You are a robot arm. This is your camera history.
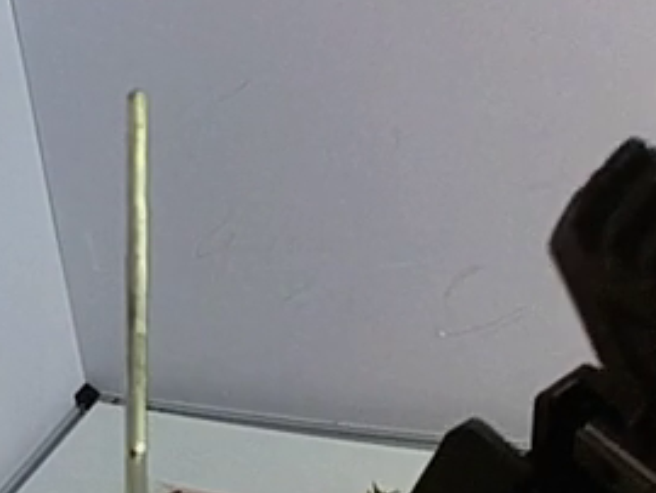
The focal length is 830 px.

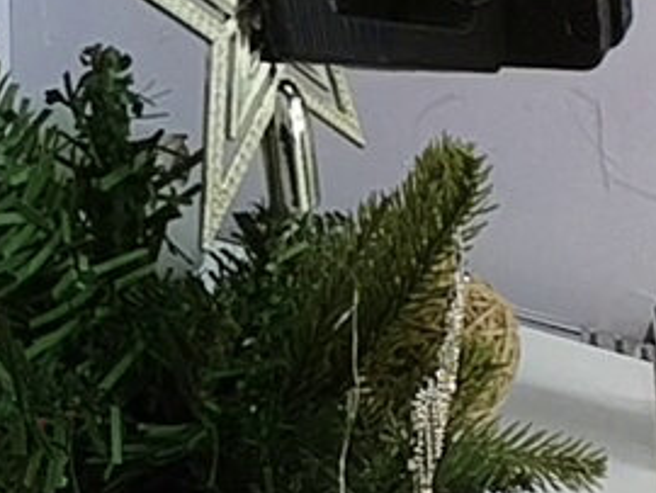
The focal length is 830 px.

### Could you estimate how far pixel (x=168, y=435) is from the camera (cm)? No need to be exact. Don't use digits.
Sixteen centimetres.

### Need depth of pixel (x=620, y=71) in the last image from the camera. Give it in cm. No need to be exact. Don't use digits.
Seventy-four centimetres.

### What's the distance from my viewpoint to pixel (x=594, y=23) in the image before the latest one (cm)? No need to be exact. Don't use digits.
Seventy-one centimetres.

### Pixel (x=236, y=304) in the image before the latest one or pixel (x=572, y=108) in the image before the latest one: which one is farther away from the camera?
Pixel (x=236, y=304) in the image before the latest one.

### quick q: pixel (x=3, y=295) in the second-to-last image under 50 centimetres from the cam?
No.

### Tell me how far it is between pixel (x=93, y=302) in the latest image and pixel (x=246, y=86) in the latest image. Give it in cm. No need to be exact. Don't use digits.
Five centimetres.

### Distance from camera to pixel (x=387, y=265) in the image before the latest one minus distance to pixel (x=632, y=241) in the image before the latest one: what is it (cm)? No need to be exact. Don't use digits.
Seventy-seven centimetres.

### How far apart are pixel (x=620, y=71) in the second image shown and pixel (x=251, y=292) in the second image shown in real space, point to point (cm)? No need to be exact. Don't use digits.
Sixty-six centimetres.

